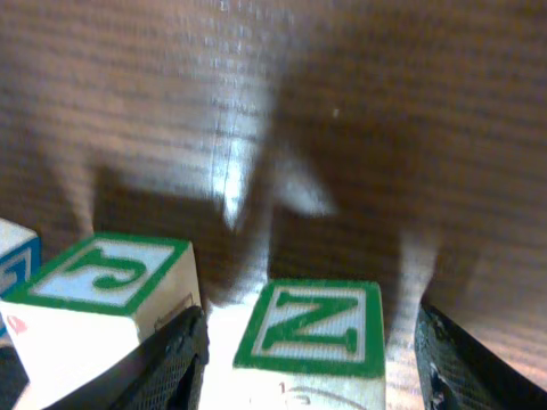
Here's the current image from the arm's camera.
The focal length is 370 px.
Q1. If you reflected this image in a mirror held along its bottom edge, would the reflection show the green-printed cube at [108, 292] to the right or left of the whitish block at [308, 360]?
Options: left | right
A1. left

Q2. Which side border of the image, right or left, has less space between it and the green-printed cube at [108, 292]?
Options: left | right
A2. left

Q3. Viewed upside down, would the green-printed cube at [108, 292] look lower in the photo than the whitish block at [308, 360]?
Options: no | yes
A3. yes

